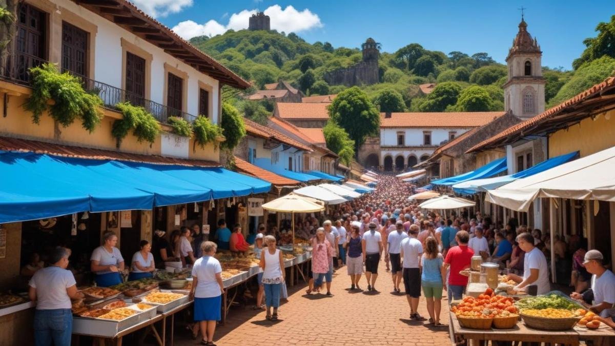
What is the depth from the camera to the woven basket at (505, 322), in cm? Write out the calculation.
Opposite edges: (492, 324), (518, 320)
Physical size across the view ≈ 30.8 cm
Apparent size = √((518 − 492)² + (324 − 320)²) = 26 px
Focal length ≈ 520 px
Distance = focal length × physical size ÷ apparent size = 520 × 30.8 ÷ 26 = 616.0 cm
